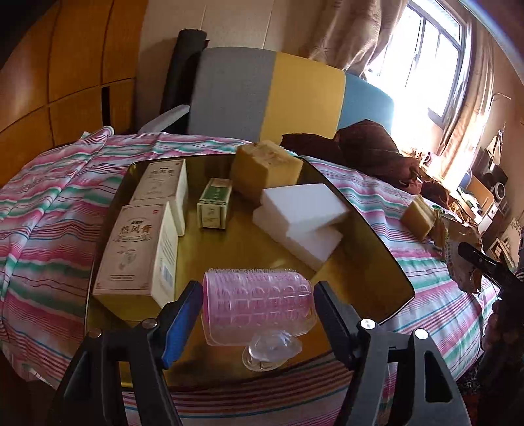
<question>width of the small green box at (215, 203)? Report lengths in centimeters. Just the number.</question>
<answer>3.3</answer>
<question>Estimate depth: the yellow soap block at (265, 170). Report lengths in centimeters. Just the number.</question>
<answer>22.5</answer>
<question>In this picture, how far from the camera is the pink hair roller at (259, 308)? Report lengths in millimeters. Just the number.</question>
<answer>107</answer>
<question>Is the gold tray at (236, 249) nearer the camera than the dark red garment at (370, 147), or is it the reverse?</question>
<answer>gold tray</answer>
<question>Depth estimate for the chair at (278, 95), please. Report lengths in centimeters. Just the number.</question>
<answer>81.0</answer>
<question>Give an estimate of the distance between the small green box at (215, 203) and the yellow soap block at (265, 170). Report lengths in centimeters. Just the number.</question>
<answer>7.0</answer>
